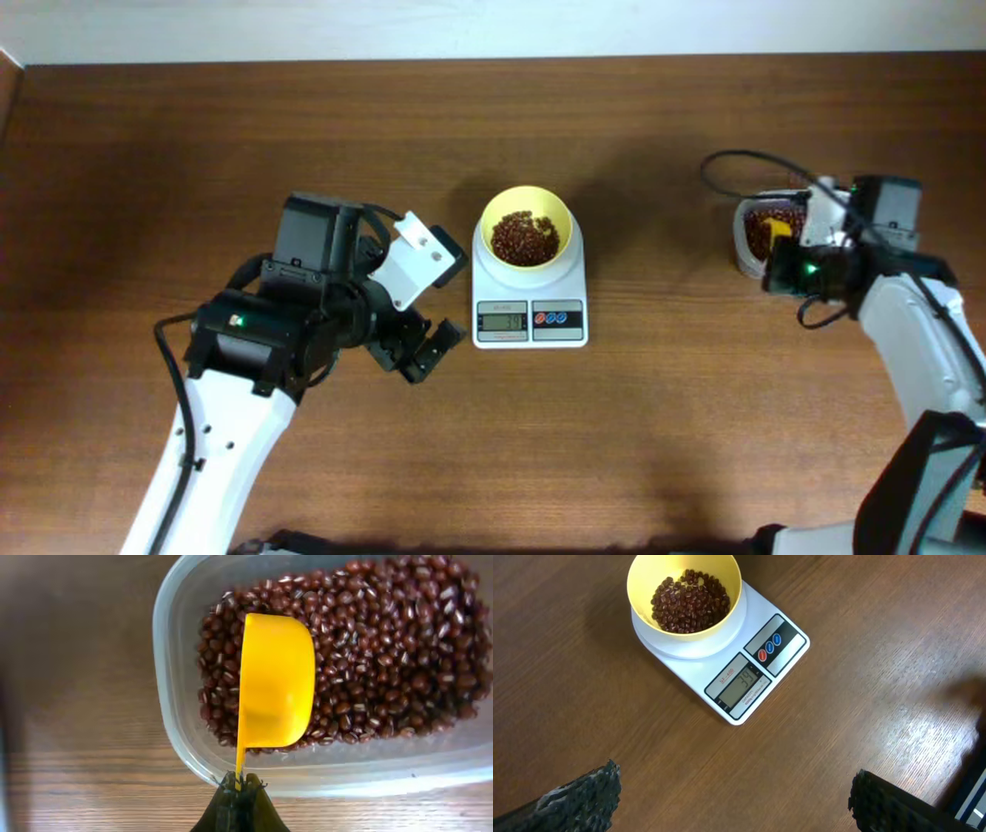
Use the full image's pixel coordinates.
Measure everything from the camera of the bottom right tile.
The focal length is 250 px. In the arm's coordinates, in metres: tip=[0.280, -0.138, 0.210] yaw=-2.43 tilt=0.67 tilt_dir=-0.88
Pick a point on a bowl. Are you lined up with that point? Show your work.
Bowl: at (685, 593)
Going straight down, the gripper lands at: (735, 759)
Gap right in the picture ≈ -0.062 m
Gap up in the picture ≈ 0.193 m
Picture right, in the arm's axes = (cos(yaw), sin(yaw)) = (cos(-2.43), sin(-2.43)) = (-0.757, -0.653)
Picture up, in the arm's axes = (-sin(yaw), cos(yaw)) = (0.653, -0.757)
Move = gap right · picture right + gap up · picture up = -0.062 · (-0.757, -0.653) + 0.193 · (0.653, -0.757) = (0.173, -0.106) m
Target = tip + move = (0.280, -0.138) + (0.173, -0.106) = (0.453, -0.244) m
Distance to move = √(0.173² + (-0.106)²) = 0.203 m
Lined up (within 0.02 m)? 0.203 ≥ 0.02, so no
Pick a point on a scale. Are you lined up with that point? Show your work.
Scale: at (747, 670)
Going straight down, the gripper lands at: (735, 759)
Gap right in the picture ≈ 0.014 m
Gap up in the picture ≈ 0.108 m
Picture right, in the arm's axes = (cos(yaw), sin(yaw)) = (cos(-2.43), sin(-2.43)) = (-0.757, -0.653)
Picture up, in the arm's axes = (-sin(yaw), cos(yaw)) = (0.653, -0.757)
Move = gap right · picture right + gap up · picture up = 0.014 · (-0.757, -0.653) + 0.108 · (0.653, -0.757) = (0.060, -0.091) m
Target = tip + move = (0.280, -0.138) + (0.060, -0.091) = (0.340, -0.229) m
Distance to move = √(0.060² + (-0.091)²) = 0.109 m
Lined up (within 0.02 m)? 0.109 ≥ 0.02, so no
